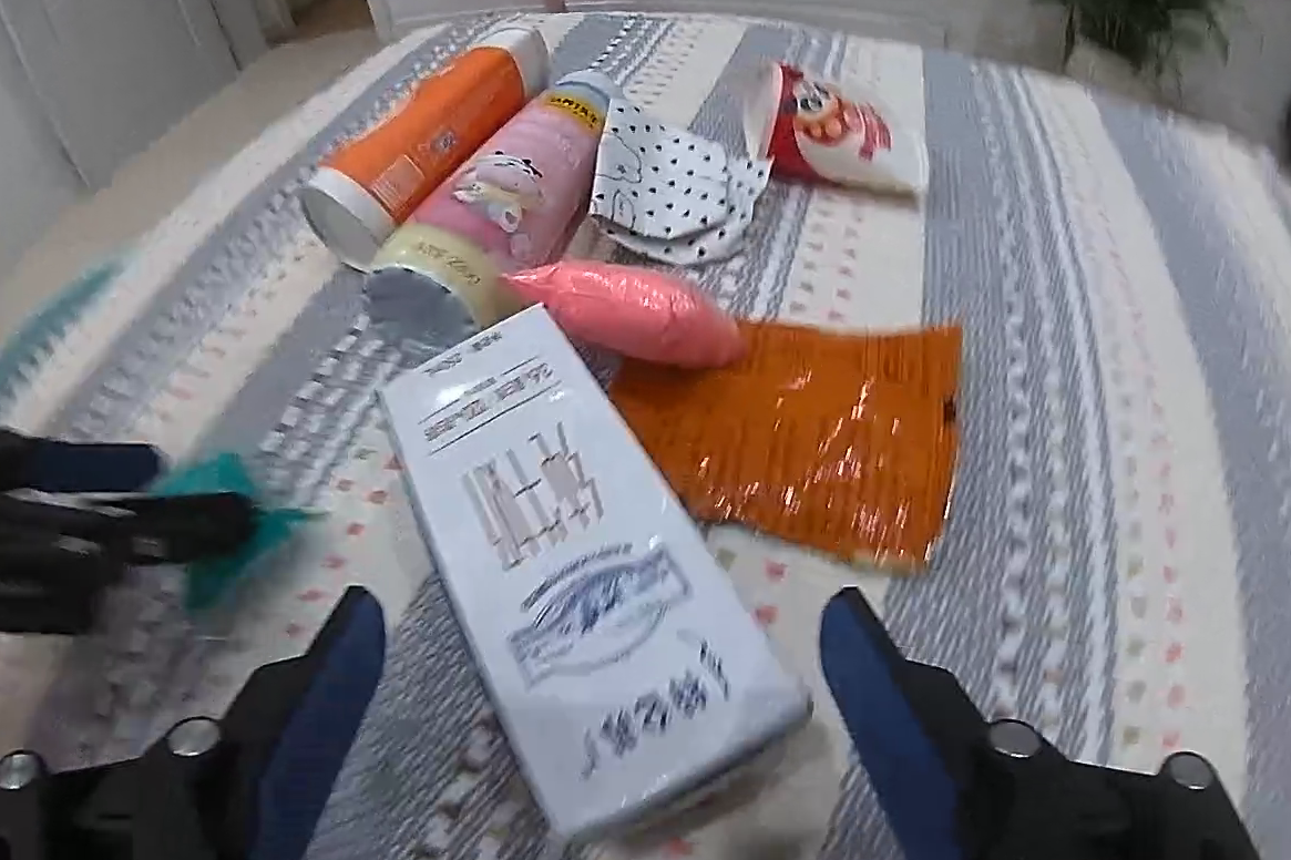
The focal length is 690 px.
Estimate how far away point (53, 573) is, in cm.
10.3
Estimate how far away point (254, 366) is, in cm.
24.8
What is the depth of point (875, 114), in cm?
26.2
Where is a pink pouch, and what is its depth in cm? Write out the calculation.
Pixel: (632, 314)
Opposite edges: (508, 285), (742, 337)
Size in pixels = sqrt((742 - 508)**2 + (337 - 285)**2) = 240 px
Real size ~ 7.2 cm
Depth = focal length * real size / size in pixels = 690 * 7.2 / 240 = 20.7 cm
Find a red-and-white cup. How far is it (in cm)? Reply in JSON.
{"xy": [831, 136], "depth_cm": 25.3}
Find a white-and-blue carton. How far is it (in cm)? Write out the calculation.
Pixel: (598, 596)
Opposite edges: (461, 631), (681, 506)
Size in pixels = sqrt((681 - 461)**2 + (631 - 506)**2) = 253 px
Real size ~ 5.3 cm
Depth = focal length * real size / size in pixels = 690 * 5.3 / 253 = 14.5 cm
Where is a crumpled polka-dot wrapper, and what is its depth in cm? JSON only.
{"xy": [676, 186], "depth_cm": 26.9}
